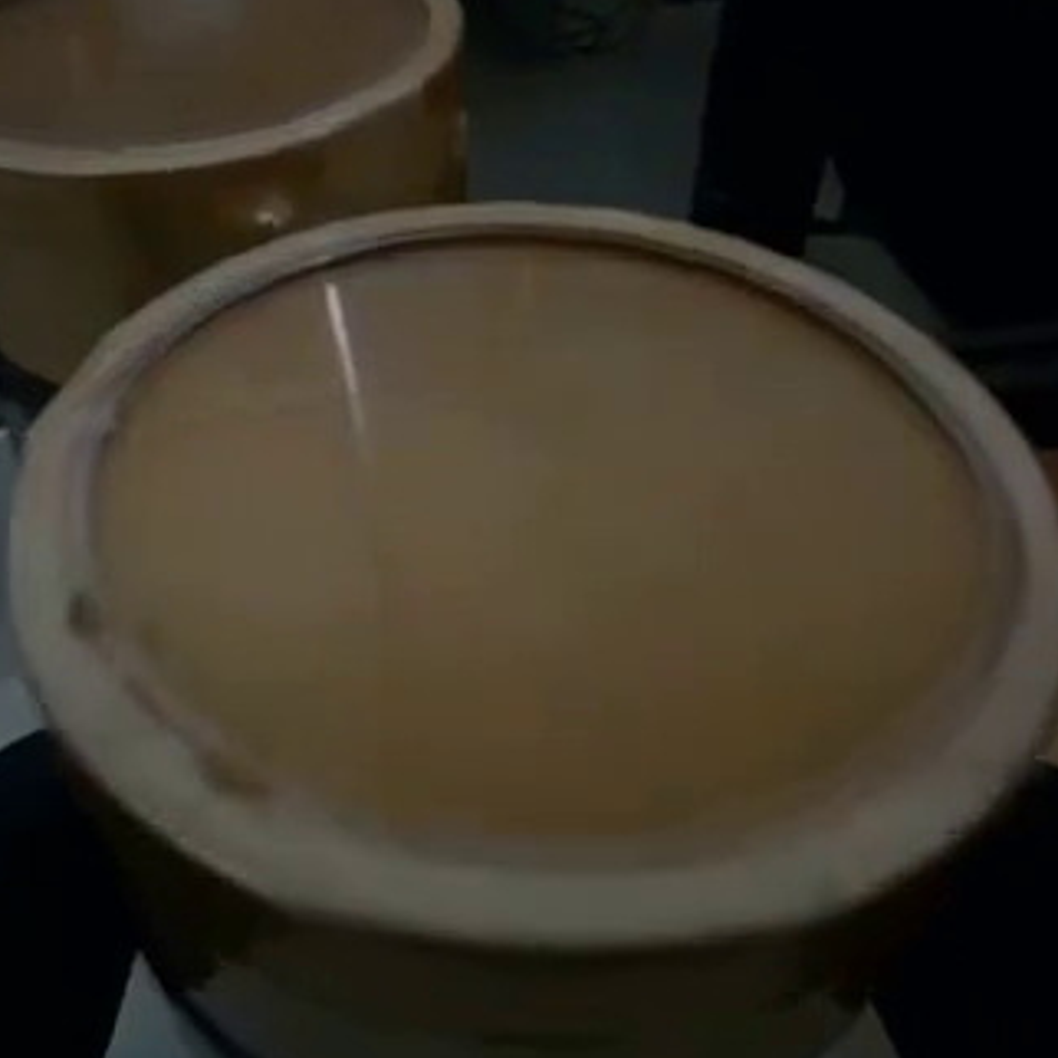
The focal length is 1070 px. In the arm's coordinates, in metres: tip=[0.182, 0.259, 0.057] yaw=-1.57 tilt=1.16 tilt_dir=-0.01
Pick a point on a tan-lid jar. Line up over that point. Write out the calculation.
Tan-lid jar: at (543, 602)
Where the gripper would land: (483, 726)
Offset right in the image ~ 0.001 m
Offset up in the image ~ -0.012 m (as if seen from straight overhead; perspective puts the point's pixel above the landing spot)
Image right, in the arm's axes = (cos(yaw), sin(yaw)) = (cos(-1.57), sin(-1.57)) = (0.001, -1.000)
Image up, in the arm's axes = (-sin(yaw), cos(yaw)) = (1.000, 0.001)
Move = offset right * image right + offset up * image up = 0.001 * (0.001, -1.000) + (-0.012) * (1.000, 0.001) = (-0.012, -0.001) m
Goal = tip + move = (0.182, 0.259) + (-0.012, -0.001) = (0.170, 0.258) m
Distance to move = sqrt((-0.012)**2 + (-0.001)**2) = 0.012 m
Already lined up (within 0.02 m)? 0.012 < 0.02, so yes
